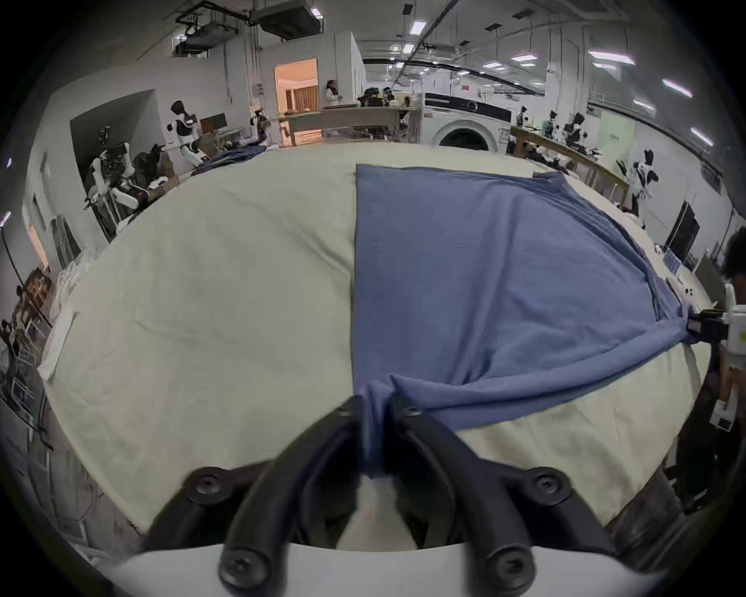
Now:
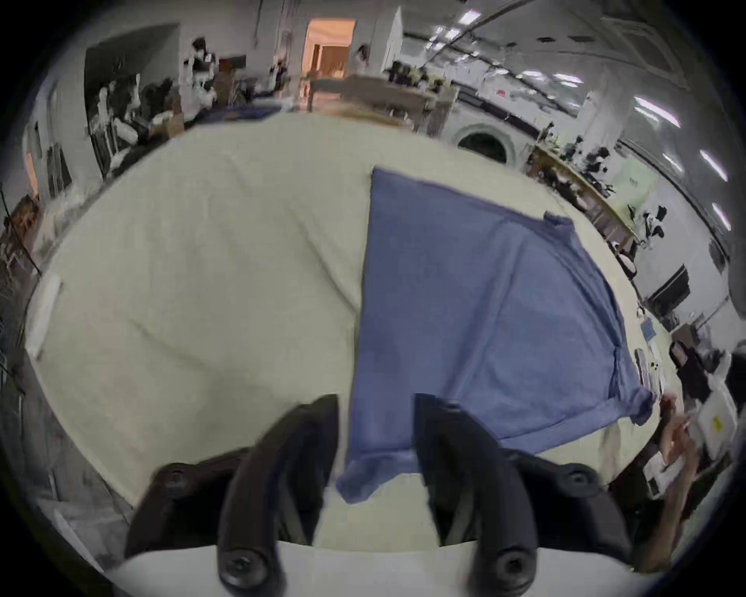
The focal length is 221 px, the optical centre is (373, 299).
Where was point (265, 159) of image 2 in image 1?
[256, 181]
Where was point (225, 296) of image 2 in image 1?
[222, 279]
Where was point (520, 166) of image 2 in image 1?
[502, 151]
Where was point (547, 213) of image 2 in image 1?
[535, 173]
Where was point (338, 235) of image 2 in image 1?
[328, 216]
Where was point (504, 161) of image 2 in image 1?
[486, 149]
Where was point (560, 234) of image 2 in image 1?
[553, 186]
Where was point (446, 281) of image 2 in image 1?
[443, 233]
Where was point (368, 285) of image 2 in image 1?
[361, 246]
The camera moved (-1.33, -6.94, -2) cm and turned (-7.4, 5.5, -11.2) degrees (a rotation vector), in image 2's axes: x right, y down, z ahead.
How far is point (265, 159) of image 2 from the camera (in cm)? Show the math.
In image 1: (256, 181)
Lens distortion: too large to triangulate
Depth ≈ 34.2 cm
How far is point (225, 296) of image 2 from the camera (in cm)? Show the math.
In image 1: (222, 279)
Lens distortion: too large to triangulate
Depth ≈ 18.5 cm
